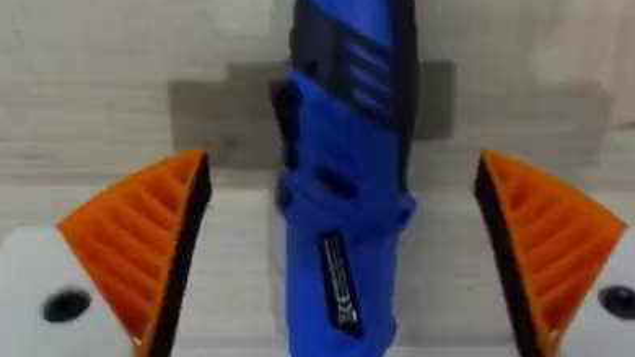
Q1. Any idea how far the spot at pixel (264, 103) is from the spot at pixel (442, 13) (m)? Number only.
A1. 0.082

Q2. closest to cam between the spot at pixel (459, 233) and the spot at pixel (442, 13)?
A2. spot at pixel (442, 13)

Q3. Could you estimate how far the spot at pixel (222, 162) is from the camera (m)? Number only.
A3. 0.263

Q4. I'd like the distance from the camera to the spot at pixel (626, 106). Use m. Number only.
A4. 0.254

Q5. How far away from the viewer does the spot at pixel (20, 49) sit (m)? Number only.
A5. 0.239

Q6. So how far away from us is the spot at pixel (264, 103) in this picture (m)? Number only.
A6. 0.251

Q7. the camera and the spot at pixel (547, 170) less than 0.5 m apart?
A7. Yes.

